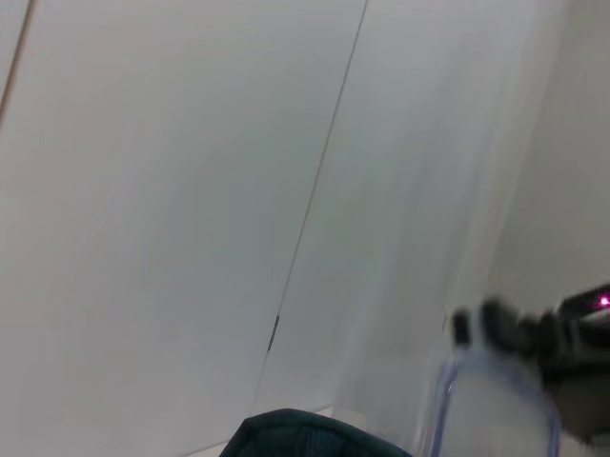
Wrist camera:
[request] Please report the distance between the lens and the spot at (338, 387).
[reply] 84.6 centimeters
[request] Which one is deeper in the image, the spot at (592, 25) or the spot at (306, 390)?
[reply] the spot at (592, 25)
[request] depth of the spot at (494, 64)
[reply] 108.4 centimeters
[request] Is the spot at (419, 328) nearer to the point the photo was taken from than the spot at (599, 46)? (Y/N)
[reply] Y
